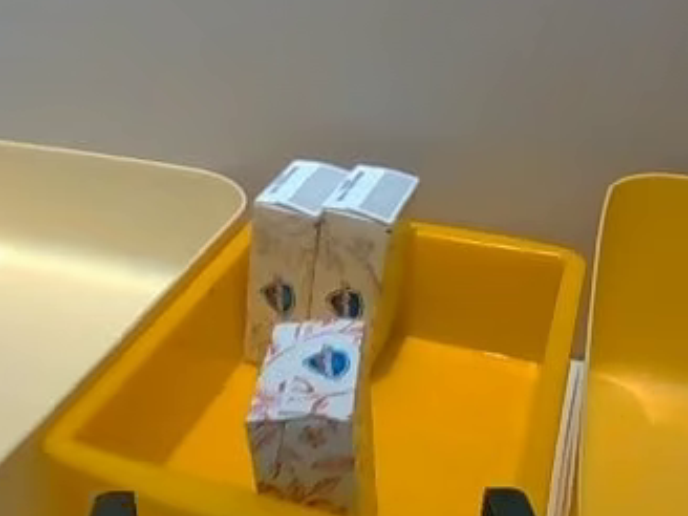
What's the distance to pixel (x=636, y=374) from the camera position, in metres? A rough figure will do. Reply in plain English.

The range from the camera to pixel (x=636, y=374) is 0.46 m.

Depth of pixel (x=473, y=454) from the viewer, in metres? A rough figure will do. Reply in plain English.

Seen from the camera, pixel (x=473, y=454) lies at a depth of 0.41 m.

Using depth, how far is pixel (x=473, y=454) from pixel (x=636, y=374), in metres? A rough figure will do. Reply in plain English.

The Euclidean distance from pixel (x=473, y=454) to pixel (x=636, y=374) measures 0.11 m.

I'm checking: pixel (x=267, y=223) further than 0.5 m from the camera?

no

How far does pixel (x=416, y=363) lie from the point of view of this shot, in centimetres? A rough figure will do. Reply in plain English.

The camera is separated from pixel (x=416, y=363) by 47 cm.

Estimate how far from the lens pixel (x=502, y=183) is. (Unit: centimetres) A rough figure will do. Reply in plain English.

Seen from the camera, pixel (x=502, y=183) lies at a depth of 46 cm.

